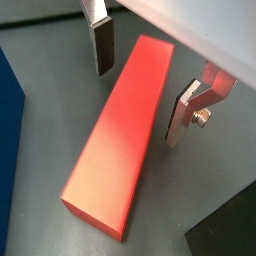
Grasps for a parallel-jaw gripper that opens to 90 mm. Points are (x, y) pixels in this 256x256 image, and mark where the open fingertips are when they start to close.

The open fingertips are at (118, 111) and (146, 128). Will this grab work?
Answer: No

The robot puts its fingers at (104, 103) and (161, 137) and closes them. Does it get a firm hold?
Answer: Yes

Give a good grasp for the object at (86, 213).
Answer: [[101, 105], [164, 132]]

